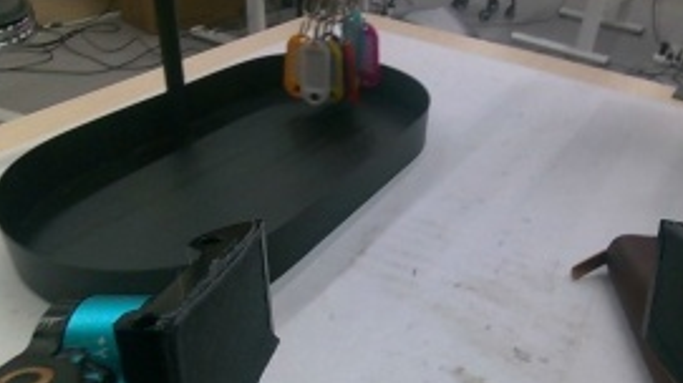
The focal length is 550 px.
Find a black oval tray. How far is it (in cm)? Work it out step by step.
Pixel: (119, 190)
Endpoints: (13, 264), (427, 105)
Size in the image = √((427 - 13)² + (264 - 105)²) = 443 px
Actual size ≈ 27.5 cm
Distance from the camera = focal length · actual size / size in the image = 550 · 27.5 / 443 = 34.1 cm
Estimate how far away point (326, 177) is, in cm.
35.1
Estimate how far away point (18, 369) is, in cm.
6.2
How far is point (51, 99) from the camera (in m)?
1.73
